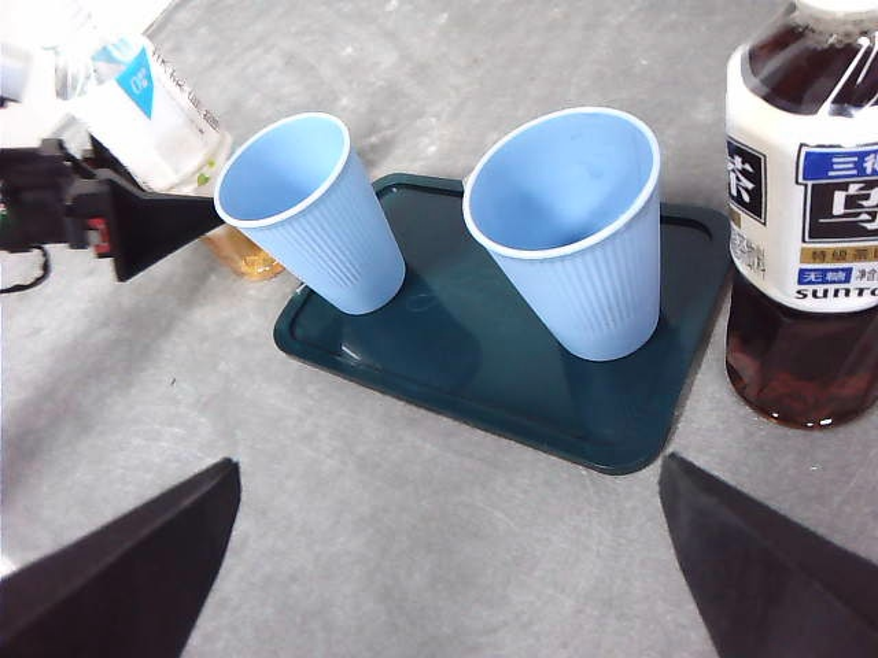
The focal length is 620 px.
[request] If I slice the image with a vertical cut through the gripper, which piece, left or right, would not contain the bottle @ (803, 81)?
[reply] left
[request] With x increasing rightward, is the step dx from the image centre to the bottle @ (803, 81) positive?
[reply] yes
